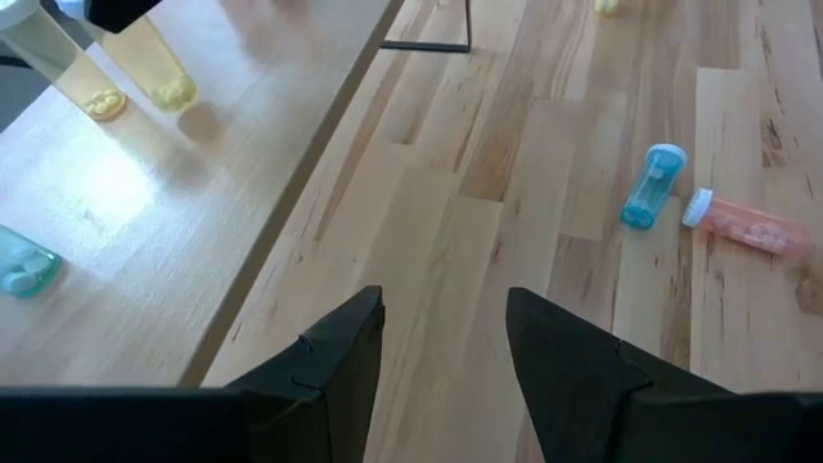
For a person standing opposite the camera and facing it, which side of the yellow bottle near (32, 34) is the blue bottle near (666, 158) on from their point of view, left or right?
Left.
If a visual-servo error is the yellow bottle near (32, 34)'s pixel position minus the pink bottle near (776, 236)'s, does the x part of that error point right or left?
Left.
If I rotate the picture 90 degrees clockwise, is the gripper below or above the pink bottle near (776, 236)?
Above.
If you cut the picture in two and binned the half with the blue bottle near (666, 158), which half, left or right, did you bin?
Right.
